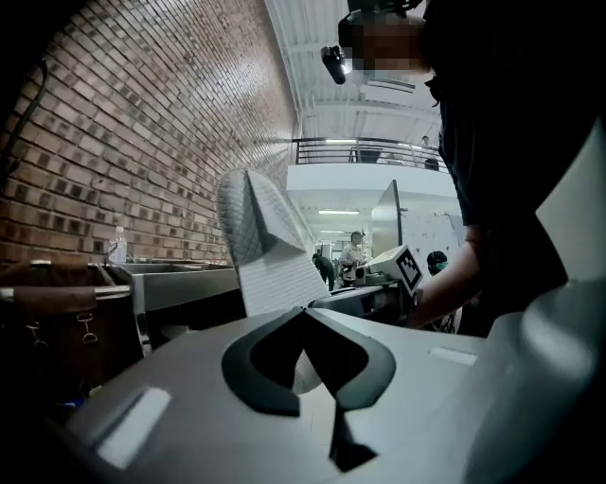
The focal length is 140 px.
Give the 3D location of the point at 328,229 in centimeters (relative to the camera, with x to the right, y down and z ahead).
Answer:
(98.7, -43.5, 532.1)

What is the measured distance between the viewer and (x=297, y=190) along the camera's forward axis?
2767 mm

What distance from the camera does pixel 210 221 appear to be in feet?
3.069

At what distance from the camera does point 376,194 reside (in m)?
2.655

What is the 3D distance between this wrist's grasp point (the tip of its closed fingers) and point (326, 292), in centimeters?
8.3

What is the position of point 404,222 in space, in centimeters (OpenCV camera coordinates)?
(142.8, -25.2, 173.0)

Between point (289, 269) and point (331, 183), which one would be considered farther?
point (331, 183)

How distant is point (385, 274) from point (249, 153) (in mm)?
1689

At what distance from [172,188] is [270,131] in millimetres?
1805

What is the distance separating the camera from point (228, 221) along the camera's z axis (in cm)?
15.6

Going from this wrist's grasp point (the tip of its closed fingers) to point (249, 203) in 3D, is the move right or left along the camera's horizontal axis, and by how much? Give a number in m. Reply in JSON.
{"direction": "left", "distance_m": 0.075}

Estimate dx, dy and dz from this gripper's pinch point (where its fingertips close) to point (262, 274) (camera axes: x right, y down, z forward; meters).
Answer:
(-0.051, -0.016, 0.041)

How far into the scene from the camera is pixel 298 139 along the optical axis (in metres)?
2.982

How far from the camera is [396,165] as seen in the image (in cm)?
244.4

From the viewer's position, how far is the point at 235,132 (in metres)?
1.067

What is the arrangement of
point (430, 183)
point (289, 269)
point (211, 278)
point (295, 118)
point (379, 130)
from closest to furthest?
point (289, 269)
point (211, 278)
point (430, 183)
point (295, 118)
point (379, 130)

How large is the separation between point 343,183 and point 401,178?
1217 millimetres

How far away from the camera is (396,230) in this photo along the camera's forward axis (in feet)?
3.474

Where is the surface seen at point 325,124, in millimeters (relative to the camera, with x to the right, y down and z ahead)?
(732, -3665, 3728)

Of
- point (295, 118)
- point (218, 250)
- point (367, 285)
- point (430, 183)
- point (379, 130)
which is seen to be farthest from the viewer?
point (379, 130)

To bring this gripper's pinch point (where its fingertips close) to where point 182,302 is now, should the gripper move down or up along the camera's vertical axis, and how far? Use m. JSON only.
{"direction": "down", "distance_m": 0.101}

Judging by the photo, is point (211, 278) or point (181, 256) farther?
point (181, 256)

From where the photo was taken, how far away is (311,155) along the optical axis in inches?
118.25

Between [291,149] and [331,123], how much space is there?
2.106m

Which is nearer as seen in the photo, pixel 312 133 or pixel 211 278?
pixel 211 278

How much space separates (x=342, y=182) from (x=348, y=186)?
14.8 centimetres

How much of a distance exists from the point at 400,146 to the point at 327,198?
2.273 m
